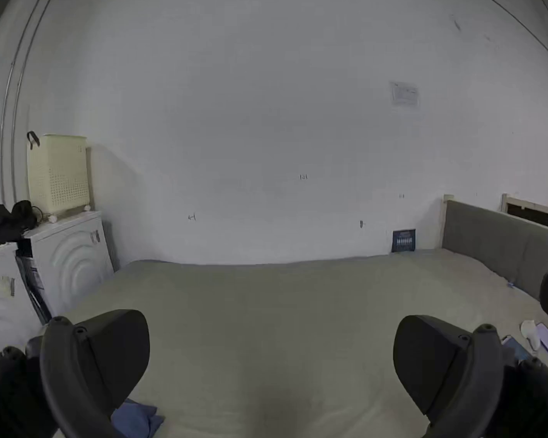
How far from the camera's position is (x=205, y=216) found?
1199 millimetres

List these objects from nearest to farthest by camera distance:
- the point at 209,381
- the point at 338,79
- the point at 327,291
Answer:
the point at 209,381, the point at 327,291, the point at 338,79

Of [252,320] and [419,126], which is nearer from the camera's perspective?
[252,320]

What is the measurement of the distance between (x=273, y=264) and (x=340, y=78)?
1114mm

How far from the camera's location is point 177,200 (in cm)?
117.9

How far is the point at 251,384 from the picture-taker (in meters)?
0.440

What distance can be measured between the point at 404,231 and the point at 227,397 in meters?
1.287

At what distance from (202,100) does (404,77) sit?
1223 mm

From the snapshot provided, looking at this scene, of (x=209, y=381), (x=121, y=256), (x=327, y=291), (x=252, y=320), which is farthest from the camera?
(x=121, y=256)

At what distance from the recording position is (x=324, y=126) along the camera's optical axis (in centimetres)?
109.4

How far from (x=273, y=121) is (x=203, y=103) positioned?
405 millimetres

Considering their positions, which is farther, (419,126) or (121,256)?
(121,256)

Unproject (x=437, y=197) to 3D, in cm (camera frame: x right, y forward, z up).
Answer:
(107.2, 117.8, 13.4)

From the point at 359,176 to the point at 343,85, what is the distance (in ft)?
1.743

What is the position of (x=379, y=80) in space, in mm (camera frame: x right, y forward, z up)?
(622, 1026, 811)

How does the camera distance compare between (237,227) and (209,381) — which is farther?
(237,227)

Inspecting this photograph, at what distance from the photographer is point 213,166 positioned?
113.8 centimetres

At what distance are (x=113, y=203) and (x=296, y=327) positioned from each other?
4.306ft

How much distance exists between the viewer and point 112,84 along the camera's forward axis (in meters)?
0.999

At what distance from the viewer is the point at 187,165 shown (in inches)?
44.68

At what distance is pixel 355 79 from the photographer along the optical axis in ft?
3.374

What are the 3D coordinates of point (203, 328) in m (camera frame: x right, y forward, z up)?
(-0.233, 0.651, -0.369)

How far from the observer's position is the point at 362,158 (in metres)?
1.132
